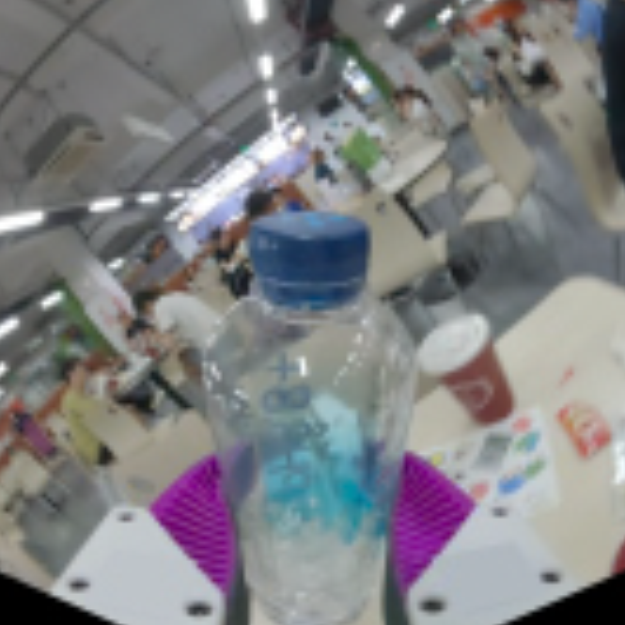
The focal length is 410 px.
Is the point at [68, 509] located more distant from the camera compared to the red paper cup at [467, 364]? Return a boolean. true
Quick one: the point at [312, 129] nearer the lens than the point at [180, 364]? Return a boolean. false
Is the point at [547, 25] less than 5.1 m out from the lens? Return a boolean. true
